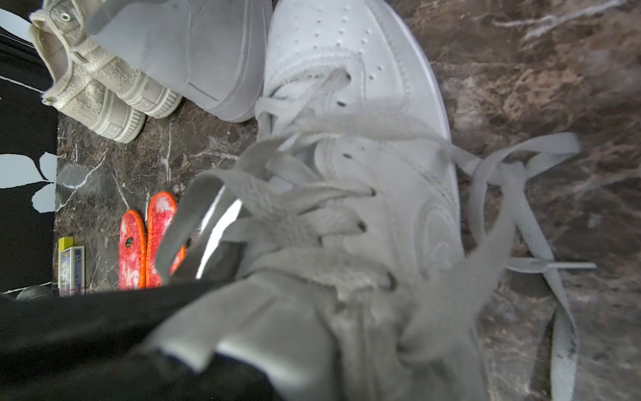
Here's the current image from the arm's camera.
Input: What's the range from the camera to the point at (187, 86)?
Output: 16.1 cm.
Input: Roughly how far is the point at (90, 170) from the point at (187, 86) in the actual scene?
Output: 41.7 cm.
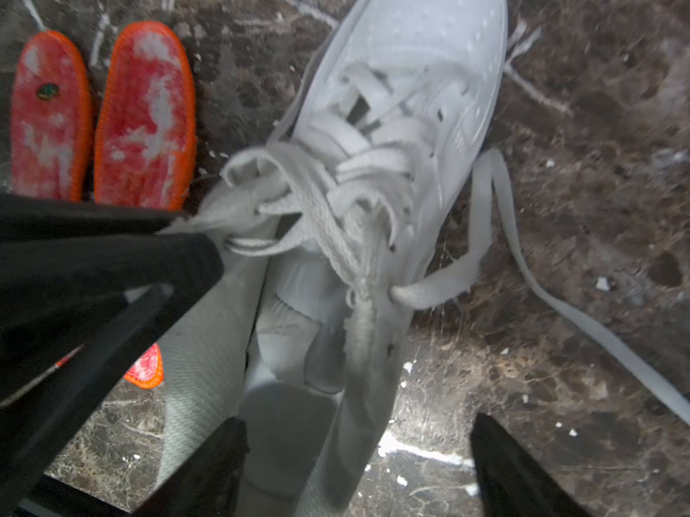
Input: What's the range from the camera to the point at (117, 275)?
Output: 6.6 cm.
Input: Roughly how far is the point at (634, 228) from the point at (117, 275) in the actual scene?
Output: 22.4 cm.
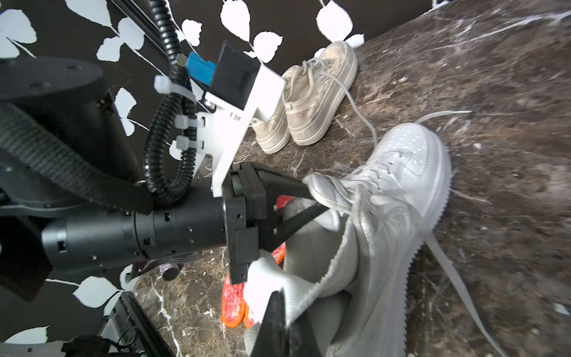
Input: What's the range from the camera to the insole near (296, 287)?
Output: 9.2 cm.
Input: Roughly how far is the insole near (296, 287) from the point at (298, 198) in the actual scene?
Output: 10.1 cm.
